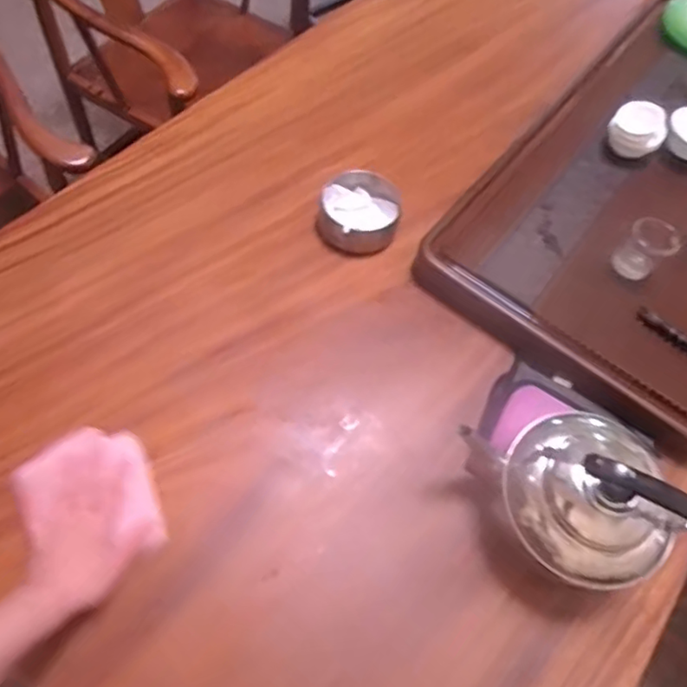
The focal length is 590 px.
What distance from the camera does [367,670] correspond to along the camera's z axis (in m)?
0.60

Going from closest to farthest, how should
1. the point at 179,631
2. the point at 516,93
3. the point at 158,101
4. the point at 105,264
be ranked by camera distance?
1. the point at 179,631
2. the point at 105,264
3. the point at 516,93
4. the point at 158,101

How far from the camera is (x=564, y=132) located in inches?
36.31

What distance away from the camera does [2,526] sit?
618 millimetres

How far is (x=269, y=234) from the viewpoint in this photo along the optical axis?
33.03 inches

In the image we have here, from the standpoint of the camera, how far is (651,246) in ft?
2.51

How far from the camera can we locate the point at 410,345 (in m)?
0.77

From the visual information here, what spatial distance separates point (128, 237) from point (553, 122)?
684 millimetres

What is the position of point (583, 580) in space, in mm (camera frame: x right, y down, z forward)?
(226, 223, 601)

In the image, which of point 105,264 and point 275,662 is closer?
point 275,662

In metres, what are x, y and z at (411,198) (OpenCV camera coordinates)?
(0.102, -0.222, 0.888)

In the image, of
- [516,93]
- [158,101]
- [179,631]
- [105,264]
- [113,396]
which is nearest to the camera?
[179,631]

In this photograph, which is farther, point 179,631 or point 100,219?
point 100,219

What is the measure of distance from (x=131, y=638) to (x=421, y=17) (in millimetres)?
1114

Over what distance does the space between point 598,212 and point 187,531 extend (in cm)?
68.4

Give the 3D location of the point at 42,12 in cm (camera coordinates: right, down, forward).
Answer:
(-64.4, -70.6, 116.3)

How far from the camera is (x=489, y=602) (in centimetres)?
63.1

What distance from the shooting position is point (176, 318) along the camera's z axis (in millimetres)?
752

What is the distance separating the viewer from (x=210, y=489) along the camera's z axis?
660 mm

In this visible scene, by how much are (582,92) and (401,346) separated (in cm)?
58.6

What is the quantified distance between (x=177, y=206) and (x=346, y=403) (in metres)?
0.38

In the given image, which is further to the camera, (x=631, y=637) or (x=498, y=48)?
(x=498, y=48)

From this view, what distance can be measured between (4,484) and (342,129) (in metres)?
0.70
